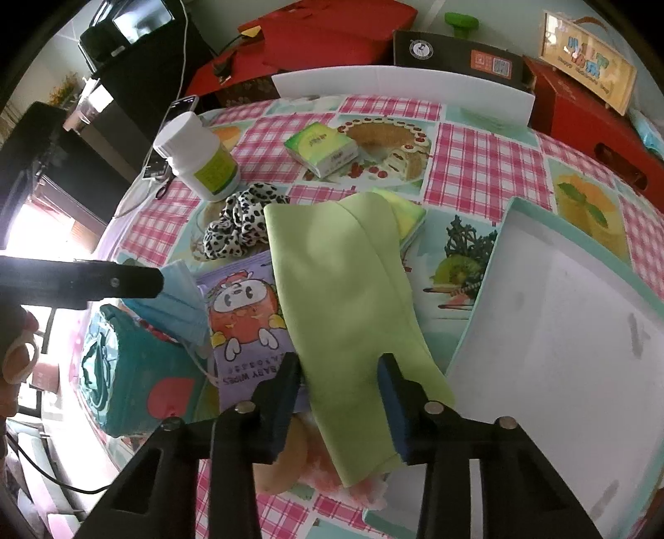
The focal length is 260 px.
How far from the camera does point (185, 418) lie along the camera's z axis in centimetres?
15.8

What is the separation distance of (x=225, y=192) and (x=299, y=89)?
0.809ft

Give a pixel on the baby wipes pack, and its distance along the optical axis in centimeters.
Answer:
(240,332), 12.7 centimeters

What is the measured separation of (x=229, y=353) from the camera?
0.403 feet

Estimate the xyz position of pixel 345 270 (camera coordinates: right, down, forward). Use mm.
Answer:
(5, -11, 137)

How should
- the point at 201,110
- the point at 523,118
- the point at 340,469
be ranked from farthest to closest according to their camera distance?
the point at 201,110 > the point at 523,118 > the point at 340,469

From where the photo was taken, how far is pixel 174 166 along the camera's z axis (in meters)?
0.187

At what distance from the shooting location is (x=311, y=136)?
0.215 m

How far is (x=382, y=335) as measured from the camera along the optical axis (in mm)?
128

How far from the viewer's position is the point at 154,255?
0.808 feet

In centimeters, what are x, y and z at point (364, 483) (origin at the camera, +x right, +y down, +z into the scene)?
(1.3, 8.9, 9.4)

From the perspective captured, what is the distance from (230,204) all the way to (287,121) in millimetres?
165

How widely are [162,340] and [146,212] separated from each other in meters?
0.256

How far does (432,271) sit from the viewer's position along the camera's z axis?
16.9cm

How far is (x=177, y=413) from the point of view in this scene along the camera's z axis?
14.8cm

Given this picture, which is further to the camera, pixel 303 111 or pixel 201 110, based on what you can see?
pixel 201 110

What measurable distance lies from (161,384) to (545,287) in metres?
0.275

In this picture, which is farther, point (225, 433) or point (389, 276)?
point (389, 276)
